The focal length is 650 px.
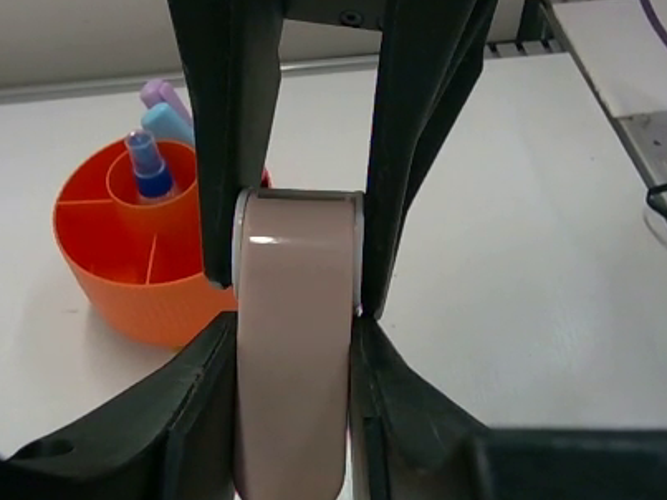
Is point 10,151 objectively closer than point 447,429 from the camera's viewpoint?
No

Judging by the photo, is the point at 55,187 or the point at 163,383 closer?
the point at 163,383

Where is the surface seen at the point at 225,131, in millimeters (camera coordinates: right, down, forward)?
(-21, -23, 128)

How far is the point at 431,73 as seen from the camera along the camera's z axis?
11.9cm

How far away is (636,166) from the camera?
1.888 ft

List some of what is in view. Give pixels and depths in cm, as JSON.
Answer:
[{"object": "small blue bottle", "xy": [149, 168], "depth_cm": 38.8}, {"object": "orange tub", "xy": [141, 287], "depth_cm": 38.8}]

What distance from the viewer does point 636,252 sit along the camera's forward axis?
51.1cm

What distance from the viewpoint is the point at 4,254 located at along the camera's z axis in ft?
1.734

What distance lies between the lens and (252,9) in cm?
12.4

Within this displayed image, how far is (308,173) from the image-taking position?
1.899 ft

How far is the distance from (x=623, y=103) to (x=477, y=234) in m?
0.222

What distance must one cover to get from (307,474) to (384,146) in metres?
0.064

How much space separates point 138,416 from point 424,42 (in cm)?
7.9

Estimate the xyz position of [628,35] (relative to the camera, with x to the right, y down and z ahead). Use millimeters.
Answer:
(312, -227, 691)

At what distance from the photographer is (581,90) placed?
0.641m

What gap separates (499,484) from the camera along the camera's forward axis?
34mm

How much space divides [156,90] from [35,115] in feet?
0.899
